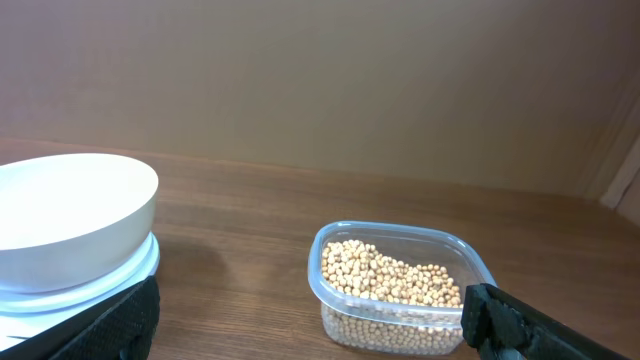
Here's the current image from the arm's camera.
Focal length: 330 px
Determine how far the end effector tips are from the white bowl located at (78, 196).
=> About 370 mm.
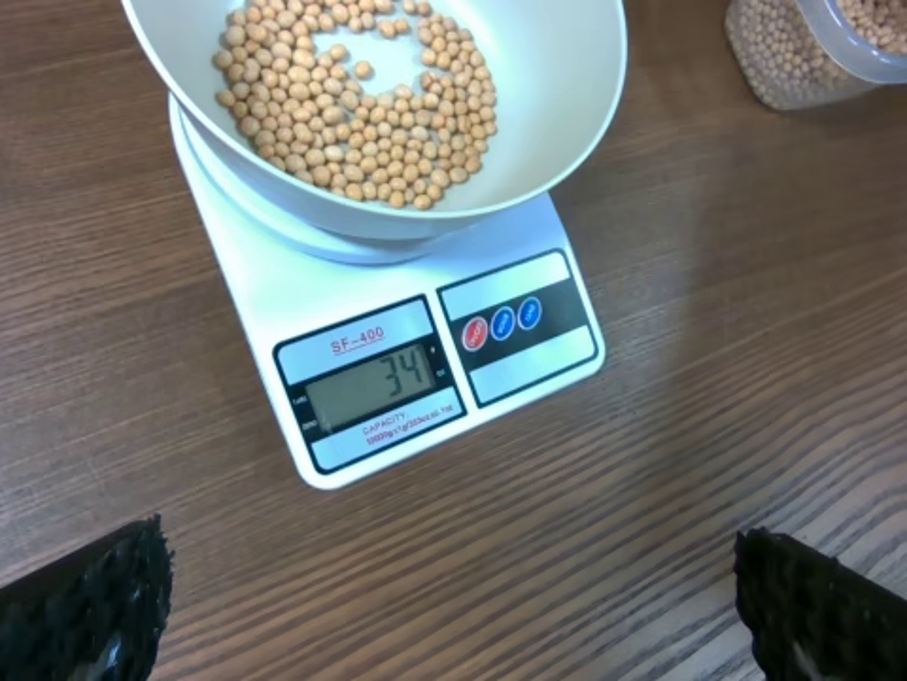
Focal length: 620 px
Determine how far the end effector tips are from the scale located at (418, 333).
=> About 173 mm.
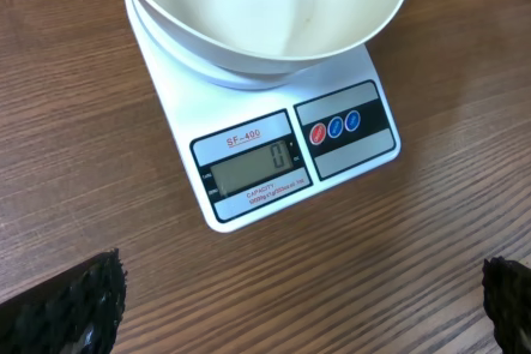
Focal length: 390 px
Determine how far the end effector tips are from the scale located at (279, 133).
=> About 172 mm.
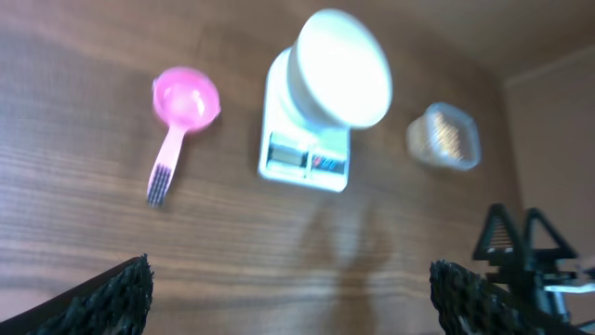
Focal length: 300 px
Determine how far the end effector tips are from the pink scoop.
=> About 327 mm.
